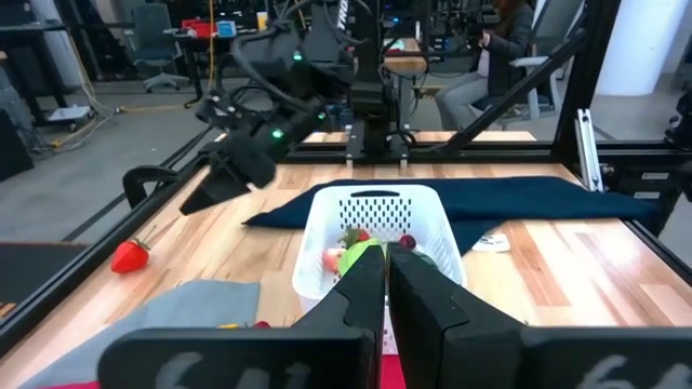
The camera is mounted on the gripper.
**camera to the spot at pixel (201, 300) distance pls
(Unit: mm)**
Approximately 385 millimetres.

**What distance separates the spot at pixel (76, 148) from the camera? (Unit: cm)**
Approximately 318 centimetres.

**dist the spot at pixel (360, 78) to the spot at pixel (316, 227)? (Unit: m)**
Approximately 0.33 metres.

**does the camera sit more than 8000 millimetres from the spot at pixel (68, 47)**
No.

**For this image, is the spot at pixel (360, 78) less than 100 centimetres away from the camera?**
Yes.

